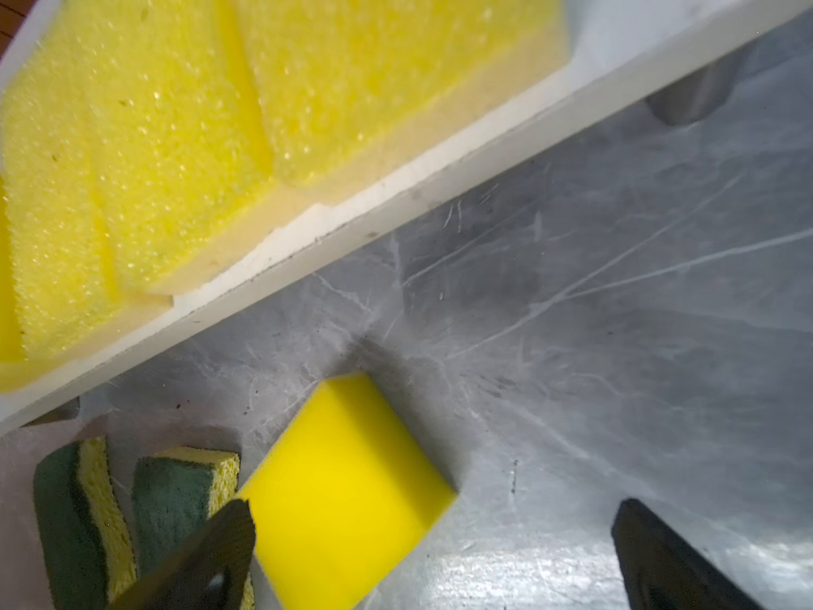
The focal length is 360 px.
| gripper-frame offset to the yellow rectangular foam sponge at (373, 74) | 12 millimeters left; 95 millimeters up; 26 millimeters forward. |
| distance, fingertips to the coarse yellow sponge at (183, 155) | 115 millimeters. |
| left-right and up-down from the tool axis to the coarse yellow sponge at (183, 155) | 70 millimeters left; 79 millimeters up. |
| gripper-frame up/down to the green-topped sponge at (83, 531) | 152 millimeters down. |
